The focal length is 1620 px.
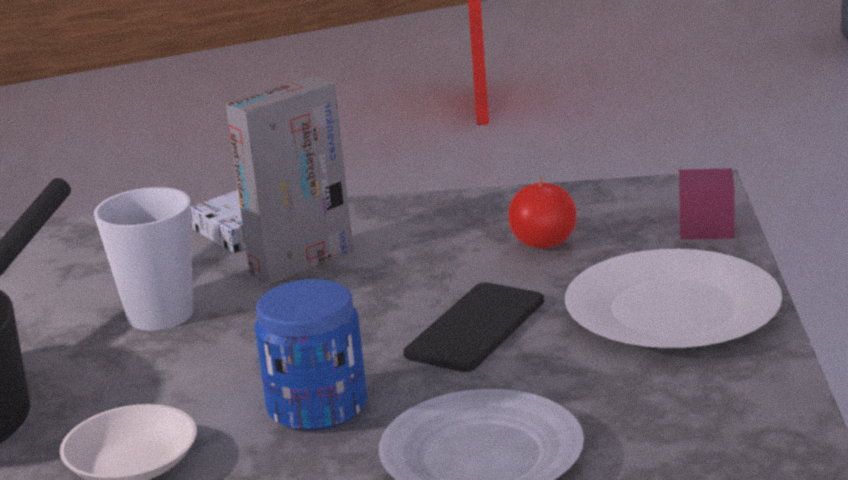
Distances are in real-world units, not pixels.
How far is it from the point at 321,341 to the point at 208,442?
134mm

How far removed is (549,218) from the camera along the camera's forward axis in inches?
62.73

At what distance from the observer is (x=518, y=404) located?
4.386ft

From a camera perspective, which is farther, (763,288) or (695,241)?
(695,241)

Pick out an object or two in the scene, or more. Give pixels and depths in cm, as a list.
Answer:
- bowl (129, 443): 134.7 cm
- block (706, 203): 160.4 cm

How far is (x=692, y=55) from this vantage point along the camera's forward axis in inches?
185.55

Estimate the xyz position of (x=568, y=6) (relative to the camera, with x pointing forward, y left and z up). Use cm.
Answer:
(524.0, -46.7, 75.5)

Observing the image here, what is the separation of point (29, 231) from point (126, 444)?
0.894ft

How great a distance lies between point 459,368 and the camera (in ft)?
4.65

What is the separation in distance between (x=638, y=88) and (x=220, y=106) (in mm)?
1188

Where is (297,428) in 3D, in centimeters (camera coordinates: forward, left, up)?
(134.7, 10.5, -15.7)

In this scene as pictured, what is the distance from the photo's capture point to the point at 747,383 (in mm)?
1362

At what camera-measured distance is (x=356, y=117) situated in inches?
176.10

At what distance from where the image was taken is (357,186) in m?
4.03

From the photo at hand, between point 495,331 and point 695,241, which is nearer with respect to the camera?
point 495,331

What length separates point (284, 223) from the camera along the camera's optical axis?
1.59m

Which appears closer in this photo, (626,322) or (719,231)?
(626,322)

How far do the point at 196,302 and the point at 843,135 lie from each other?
110.95 inches
